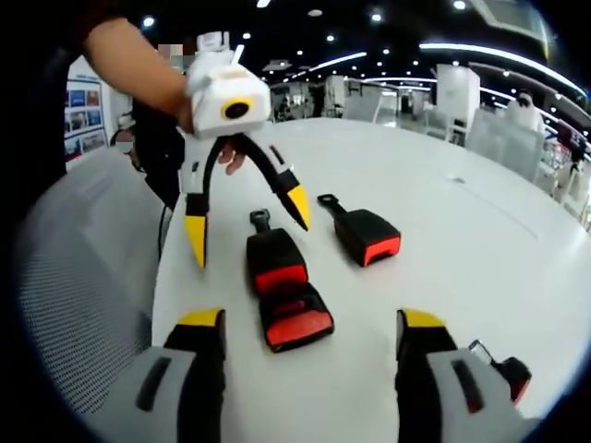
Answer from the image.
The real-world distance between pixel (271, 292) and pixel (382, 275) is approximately 4.3 inches.
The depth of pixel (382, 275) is 7.0 inches.
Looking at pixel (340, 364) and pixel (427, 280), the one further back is pixel (427, 280).
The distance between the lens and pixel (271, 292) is 5.8 inches.
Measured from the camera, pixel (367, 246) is 6.9 inches away.
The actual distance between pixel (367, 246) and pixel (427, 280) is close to 3.0 inches.
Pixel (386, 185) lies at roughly 13.4 inches from the camera.
